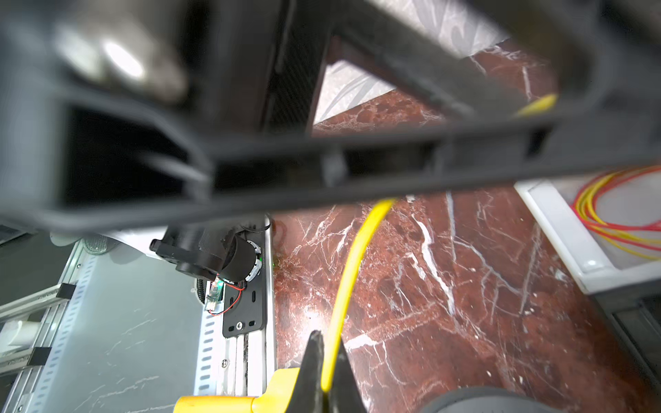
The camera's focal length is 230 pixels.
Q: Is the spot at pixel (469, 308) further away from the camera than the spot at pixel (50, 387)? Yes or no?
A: no
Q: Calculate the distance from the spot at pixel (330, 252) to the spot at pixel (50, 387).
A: roughly 57.2 centimetres
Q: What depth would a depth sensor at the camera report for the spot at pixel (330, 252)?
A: roughly 35.4 centimetres
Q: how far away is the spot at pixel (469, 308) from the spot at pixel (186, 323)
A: roughly 41.7 centimetres
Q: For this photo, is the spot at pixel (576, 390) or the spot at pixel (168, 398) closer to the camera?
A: the spot at pixel (576, 390)
